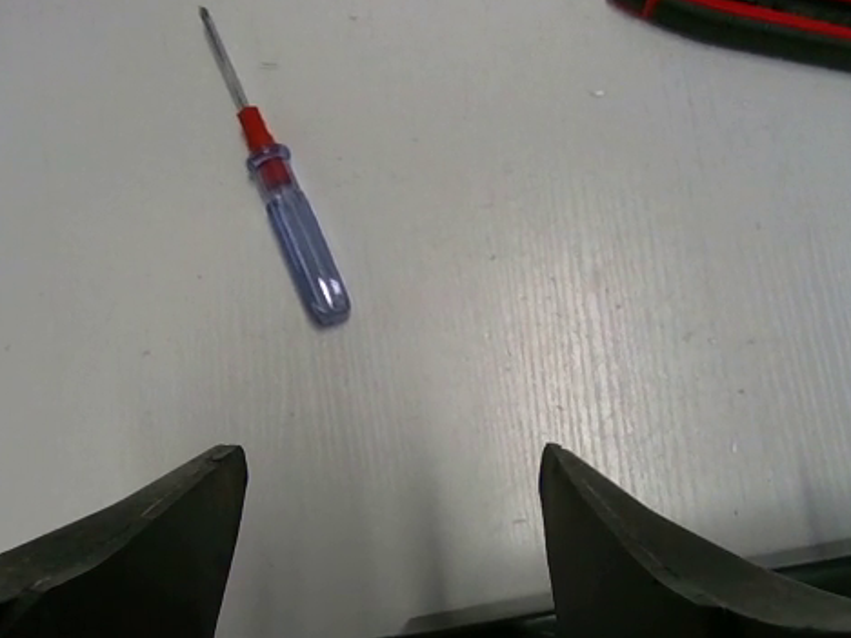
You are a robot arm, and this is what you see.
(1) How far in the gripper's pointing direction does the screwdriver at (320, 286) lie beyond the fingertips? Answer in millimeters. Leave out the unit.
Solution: 142
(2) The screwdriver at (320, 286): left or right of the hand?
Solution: left
